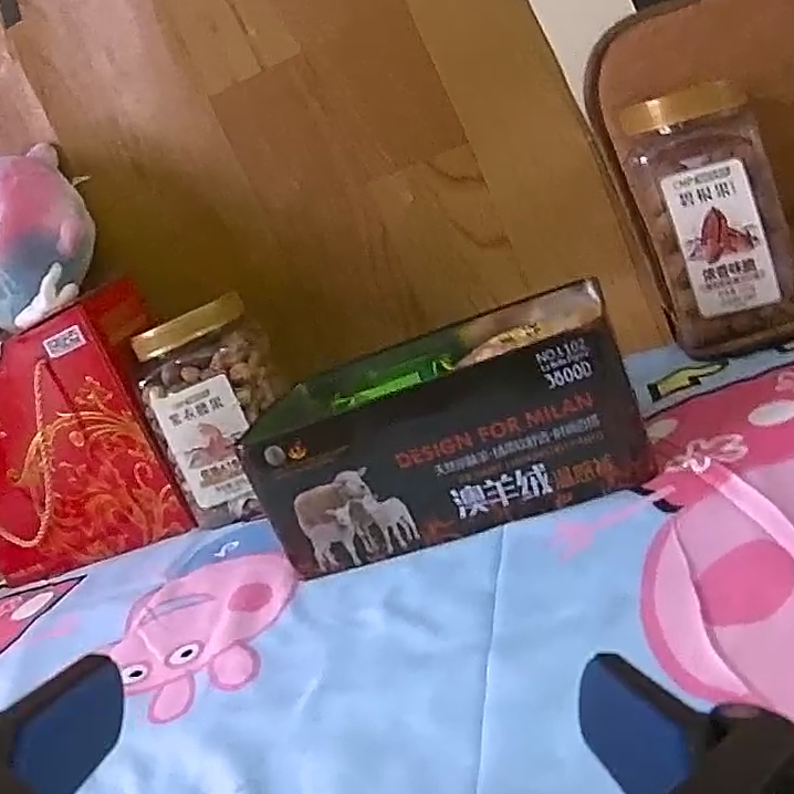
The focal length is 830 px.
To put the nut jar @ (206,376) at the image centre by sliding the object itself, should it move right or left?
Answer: Right
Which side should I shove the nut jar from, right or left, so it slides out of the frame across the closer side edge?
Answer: Right
